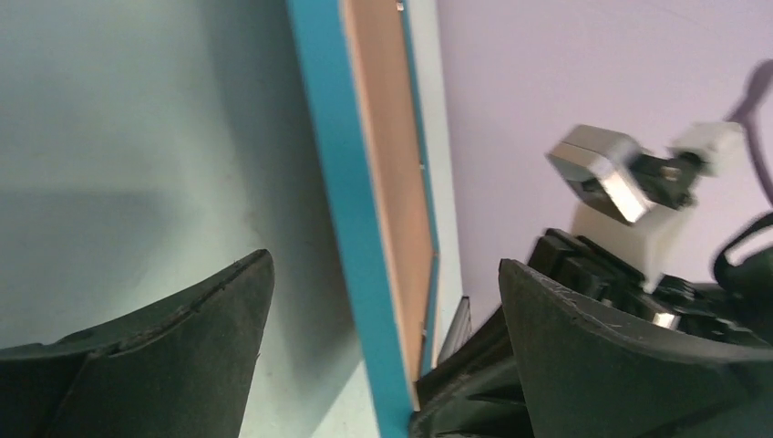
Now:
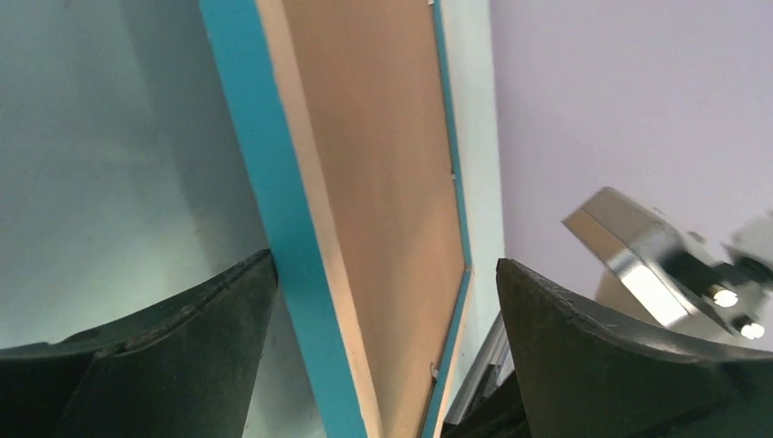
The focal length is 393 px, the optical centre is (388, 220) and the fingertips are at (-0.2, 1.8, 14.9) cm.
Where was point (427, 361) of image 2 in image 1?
[414, 323]
